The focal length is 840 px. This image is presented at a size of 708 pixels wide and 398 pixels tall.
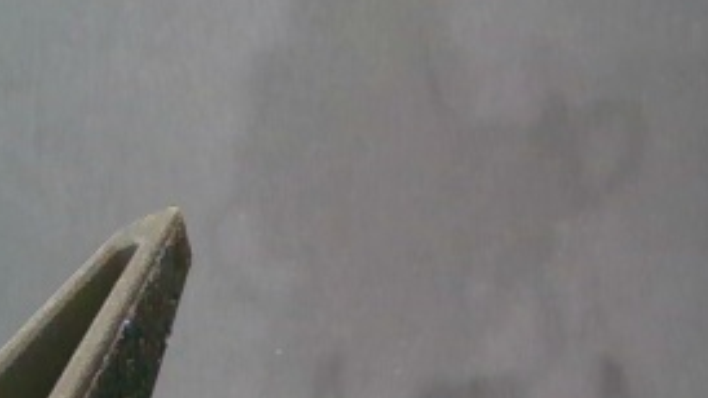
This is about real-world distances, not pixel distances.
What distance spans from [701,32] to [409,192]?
13.2 centimetres

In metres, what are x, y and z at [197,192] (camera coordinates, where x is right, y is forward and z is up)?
(-0.060, 0.335, 0.002)

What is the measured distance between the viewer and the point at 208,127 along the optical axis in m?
0.339

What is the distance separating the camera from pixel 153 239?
0.379ft

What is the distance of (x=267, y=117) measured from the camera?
1.107ft

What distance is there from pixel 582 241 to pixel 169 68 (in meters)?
0.176

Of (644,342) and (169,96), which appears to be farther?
(169,96)

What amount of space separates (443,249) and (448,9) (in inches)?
3.80

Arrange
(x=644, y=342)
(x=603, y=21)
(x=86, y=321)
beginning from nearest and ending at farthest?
(x=86, y=321)
(x=644, y=342)
(x=603, y=21)

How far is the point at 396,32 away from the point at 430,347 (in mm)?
125

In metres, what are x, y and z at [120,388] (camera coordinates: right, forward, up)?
(-0.027, 0.100, -0.022)

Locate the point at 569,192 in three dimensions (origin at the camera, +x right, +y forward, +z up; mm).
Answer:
(84, 319, 2)

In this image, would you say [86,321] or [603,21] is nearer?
[86,321]

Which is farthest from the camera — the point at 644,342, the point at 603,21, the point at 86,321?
the point at 603,21

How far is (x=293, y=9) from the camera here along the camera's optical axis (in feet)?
1.131

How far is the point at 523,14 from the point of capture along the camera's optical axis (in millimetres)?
335

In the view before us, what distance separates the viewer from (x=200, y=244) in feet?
1.086

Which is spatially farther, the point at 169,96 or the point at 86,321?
the point at 169,96

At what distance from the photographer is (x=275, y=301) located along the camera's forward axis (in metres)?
0.324

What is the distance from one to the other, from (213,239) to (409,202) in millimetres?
77

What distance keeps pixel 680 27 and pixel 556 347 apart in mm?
136

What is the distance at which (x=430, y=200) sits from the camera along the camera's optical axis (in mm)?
325

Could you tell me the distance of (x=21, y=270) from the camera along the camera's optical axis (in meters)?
0.335
